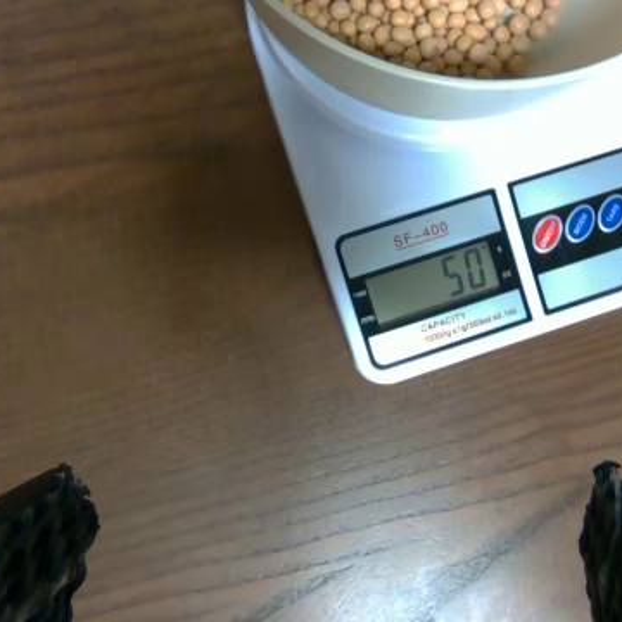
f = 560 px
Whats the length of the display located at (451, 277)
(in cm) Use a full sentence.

The estimated length of the display located at (451, 277) is 5.1 centimetres.

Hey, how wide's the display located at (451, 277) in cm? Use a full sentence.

The span of the display located at (451, 277) from edge to edge is 2.0 centimetres.

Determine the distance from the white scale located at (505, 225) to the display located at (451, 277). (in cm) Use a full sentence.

Measured point to point, the white scale located at (505, 225) and the display located at (451, 277) are 3.0 centimetres apart.

